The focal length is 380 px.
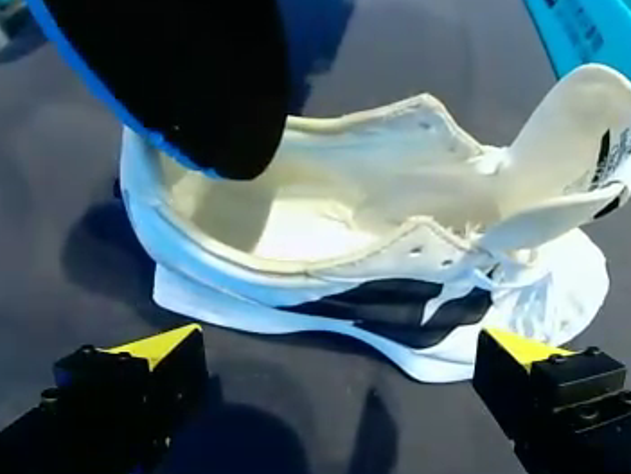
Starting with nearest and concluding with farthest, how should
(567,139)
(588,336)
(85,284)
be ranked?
(567,139)
(85,284)
(588,336)

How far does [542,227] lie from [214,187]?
156mm

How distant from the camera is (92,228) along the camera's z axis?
21.5 cm

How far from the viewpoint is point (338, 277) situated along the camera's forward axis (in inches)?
5.18

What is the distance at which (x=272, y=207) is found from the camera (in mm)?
196

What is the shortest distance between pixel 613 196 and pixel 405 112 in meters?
0.089

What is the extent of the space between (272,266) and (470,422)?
6.40 inches

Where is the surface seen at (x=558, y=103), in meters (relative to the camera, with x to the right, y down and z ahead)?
(0.089, -0.047, 0.112)

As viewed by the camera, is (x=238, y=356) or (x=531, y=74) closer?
(x=238, y=356)

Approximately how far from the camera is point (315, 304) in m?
0.159

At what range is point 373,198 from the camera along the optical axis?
18.3 cm

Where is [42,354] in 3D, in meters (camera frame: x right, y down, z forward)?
(-0.164, 0.075, 0.176)

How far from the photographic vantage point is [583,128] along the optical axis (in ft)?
0.344

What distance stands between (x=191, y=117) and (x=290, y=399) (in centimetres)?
15.8

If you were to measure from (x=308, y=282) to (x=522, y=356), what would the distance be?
0.255ft

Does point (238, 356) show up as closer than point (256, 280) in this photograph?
No

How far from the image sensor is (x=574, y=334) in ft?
0.603

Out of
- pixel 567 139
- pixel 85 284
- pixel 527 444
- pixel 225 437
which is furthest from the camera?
pixel 85 284

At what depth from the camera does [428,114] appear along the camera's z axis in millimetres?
139

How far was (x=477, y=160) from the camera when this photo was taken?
147mm

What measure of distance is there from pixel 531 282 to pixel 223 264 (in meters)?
0.130

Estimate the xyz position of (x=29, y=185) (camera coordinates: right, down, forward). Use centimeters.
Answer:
(-21.0, -3.0, 21.8)

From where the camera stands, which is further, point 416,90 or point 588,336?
point 416,90
